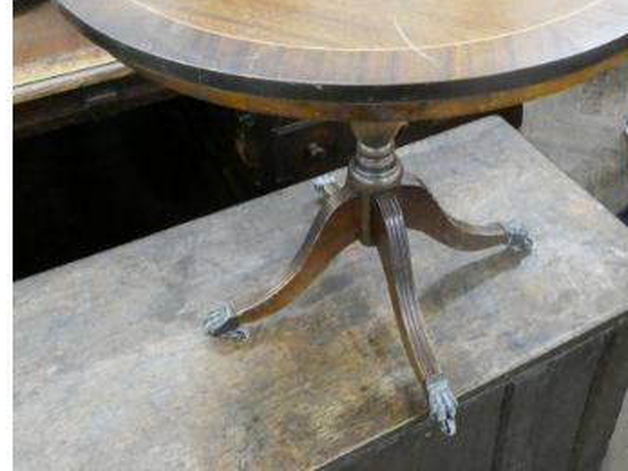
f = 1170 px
camera distance pixel (x=348, y=269) minus pixel (x=312, y=87):
49 cm
spatial distance the tripod table leg at (x=411, y=308) to pixel (x=348, y=269):
17 cm
lens-to-pixel (x=290, y=332) distance:
152 cm
distance from camera to the tripod table leg at (x=411, y=308):
147 cm
camera depth of pixel (x=473, y=352):
149 cm
